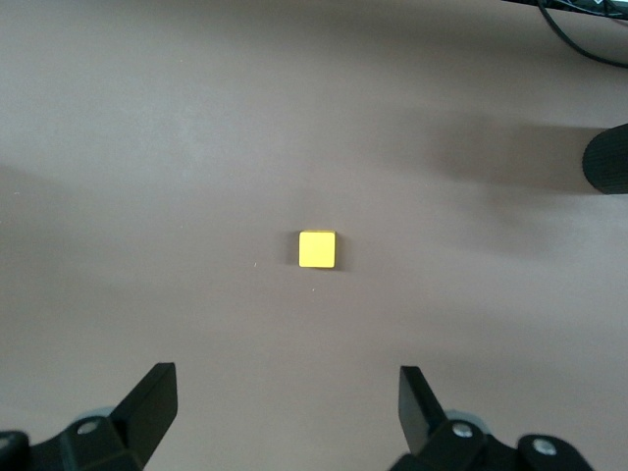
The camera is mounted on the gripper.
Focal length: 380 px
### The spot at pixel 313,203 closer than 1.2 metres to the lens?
yep

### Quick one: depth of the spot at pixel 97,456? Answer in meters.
0.095 metres

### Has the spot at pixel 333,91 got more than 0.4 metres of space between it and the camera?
yep

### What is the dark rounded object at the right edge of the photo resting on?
It is resting on the plain grey surface.

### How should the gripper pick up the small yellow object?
Center the open fingers over it, lower them on either side, and close gently on two opposite faces.

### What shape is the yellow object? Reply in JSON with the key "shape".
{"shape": "cube"}

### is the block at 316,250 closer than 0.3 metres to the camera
nope

